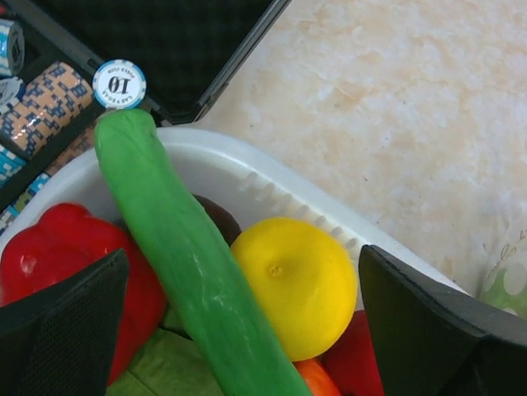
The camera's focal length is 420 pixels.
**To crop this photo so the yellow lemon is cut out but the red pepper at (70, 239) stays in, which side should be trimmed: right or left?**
right

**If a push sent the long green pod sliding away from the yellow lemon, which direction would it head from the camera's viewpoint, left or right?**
left

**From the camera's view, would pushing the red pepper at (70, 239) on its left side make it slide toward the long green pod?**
yes

